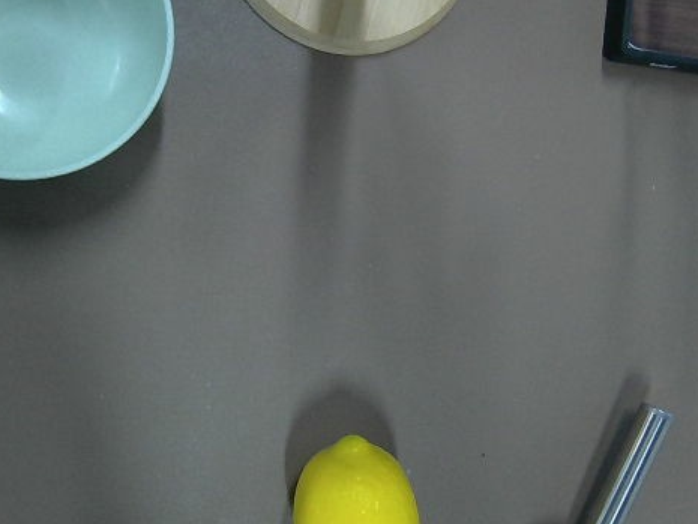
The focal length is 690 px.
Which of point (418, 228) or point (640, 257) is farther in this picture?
point (640, 257)

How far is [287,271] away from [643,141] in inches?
9.11

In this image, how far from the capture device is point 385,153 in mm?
394

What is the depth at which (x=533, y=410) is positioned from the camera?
1.389ft

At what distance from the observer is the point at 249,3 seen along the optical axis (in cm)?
37.0

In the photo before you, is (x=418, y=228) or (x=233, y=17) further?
(x=418, y=228)

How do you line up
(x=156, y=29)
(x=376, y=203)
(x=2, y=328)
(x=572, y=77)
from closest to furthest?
(x=156, y=29), (x=2, y=328), (x=376, y=203), (x=572, y=77)

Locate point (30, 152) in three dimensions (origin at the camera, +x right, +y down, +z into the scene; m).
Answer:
(-0.155, -0.053, 0.326)

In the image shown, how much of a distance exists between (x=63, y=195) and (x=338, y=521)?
0.21 m

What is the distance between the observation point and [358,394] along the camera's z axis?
39.7 cm

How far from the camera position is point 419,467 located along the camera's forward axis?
0.41m

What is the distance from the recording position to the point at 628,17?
1.353 feet

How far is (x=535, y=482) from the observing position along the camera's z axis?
426 mm

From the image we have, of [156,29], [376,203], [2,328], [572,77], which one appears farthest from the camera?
[572,77]

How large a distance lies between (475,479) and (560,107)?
0.23m

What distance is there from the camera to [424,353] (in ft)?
1.33

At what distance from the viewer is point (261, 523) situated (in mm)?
387

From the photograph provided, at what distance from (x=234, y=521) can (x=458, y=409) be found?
141 mm

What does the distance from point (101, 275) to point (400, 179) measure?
173 millimetres

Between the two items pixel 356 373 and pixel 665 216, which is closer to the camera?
pixel 356 373

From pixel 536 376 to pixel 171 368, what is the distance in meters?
0.21

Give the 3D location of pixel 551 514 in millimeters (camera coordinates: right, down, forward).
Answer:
(120, 150, 430)

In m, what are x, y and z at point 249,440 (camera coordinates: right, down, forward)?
(-0.055, 0.098, 0.383)
